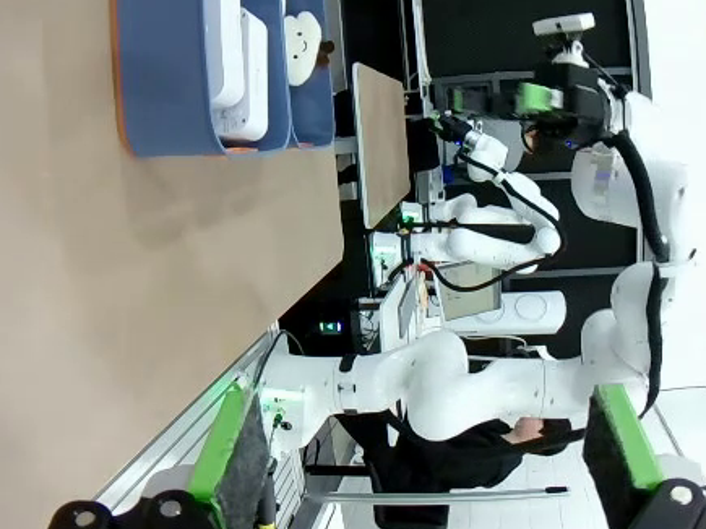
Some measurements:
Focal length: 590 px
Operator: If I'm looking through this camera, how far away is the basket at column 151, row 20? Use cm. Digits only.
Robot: 43.8
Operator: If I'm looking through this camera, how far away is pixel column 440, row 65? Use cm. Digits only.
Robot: 442.2
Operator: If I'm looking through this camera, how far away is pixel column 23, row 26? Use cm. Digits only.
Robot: 34.6
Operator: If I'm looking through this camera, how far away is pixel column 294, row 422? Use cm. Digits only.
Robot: 109.8
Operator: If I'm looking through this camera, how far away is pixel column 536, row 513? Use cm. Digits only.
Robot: 302.2
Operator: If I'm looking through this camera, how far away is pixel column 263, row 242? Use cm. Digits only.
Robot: 79.9
